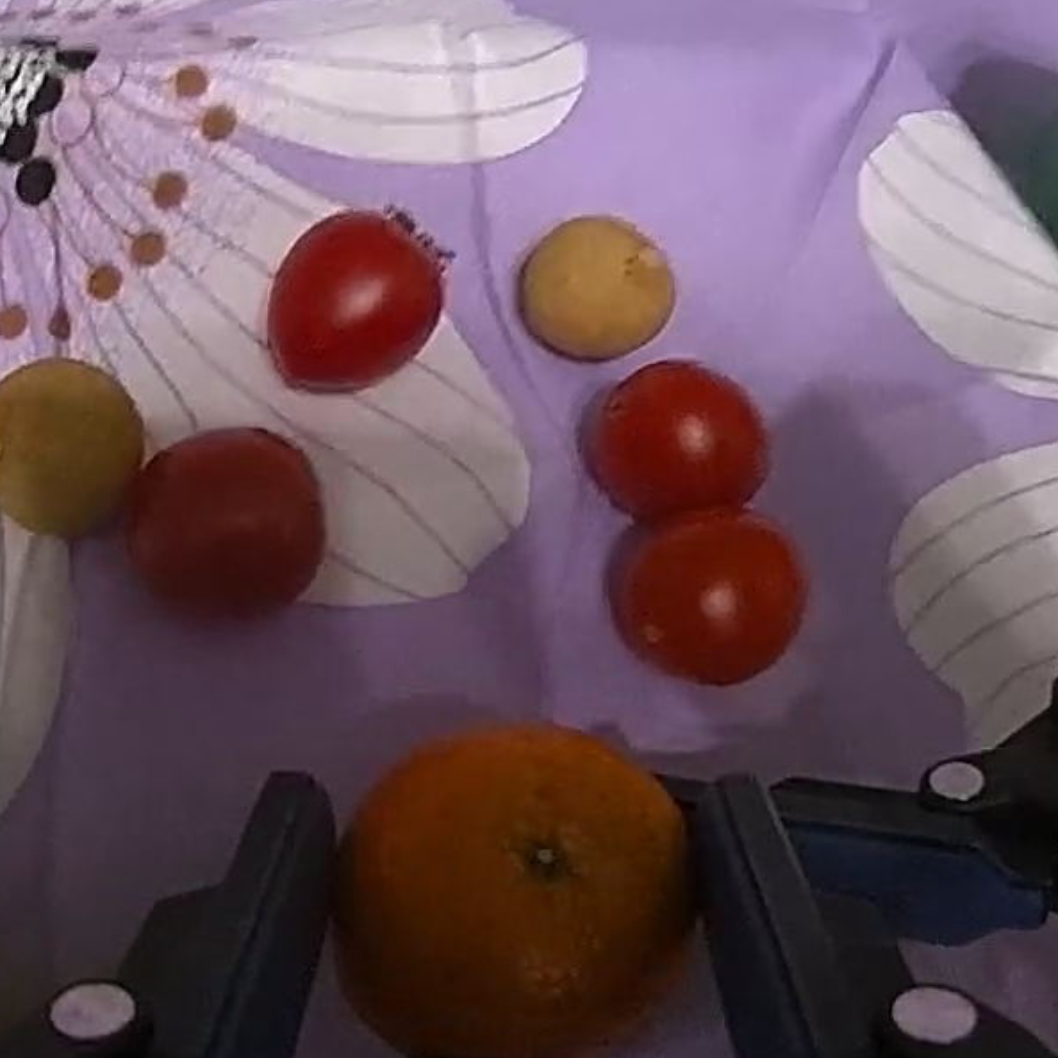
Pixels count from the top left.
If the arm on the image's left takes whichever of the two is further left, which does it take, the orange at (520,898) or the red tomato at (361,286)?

the red tomato

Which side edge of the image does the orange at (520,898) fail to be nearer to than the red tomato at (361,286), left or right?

left

